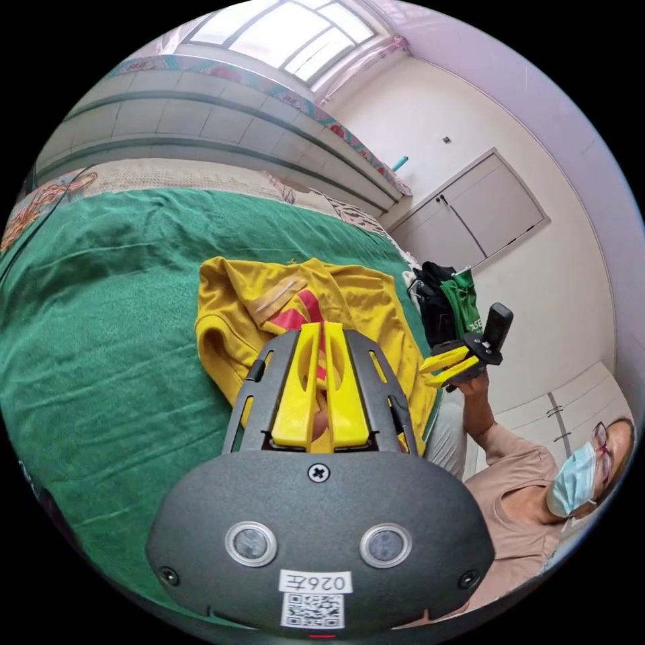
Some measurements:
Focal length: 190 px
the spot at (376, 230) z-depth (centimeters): 93
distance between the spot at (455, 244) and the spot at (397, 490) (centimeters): 238
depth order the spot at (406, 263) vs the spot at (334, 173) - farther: spot at (334, 173)
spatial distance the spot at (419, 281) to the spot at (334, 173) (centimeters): 109
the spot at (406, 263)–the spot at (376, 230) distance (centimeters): 24
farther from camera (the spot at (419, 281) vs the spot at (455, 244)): spot at (455, 244)
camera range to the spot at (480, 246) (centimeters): 151
